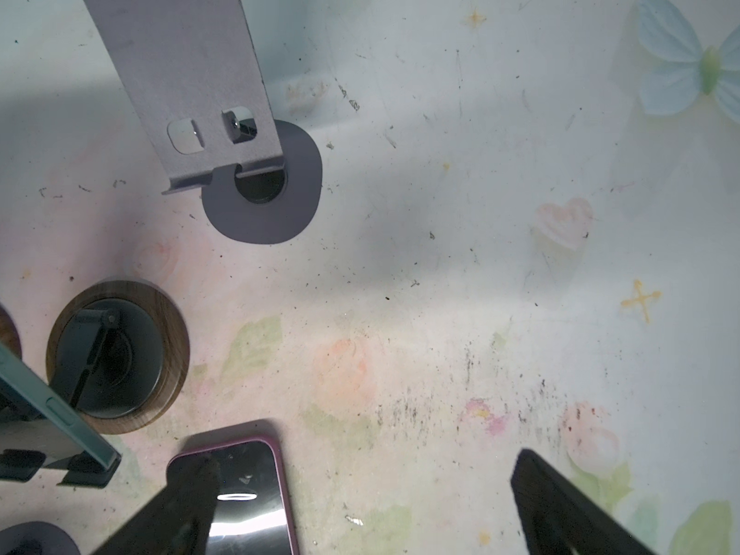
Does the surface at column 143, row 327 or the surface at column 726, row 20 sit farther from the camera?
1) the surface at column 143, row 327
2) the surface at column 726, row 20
2
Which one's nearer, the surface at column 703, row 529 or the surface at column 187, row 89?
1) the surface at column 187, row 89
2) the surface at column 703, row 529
1
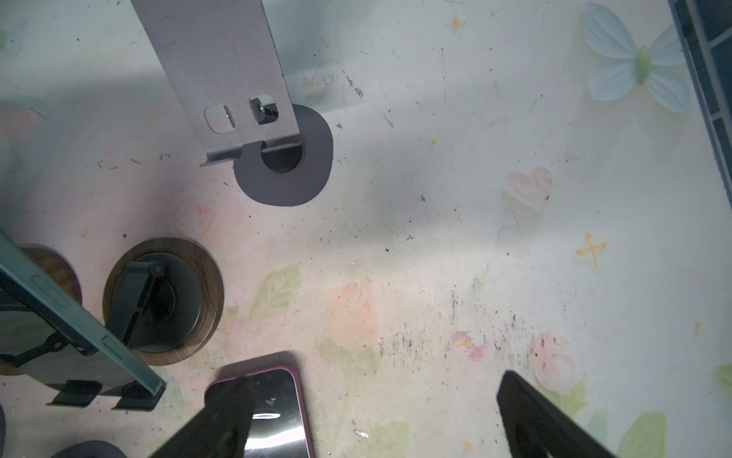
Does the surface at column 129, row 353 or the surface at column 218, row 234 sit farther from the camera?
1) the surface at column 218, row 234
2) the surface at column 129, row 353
1
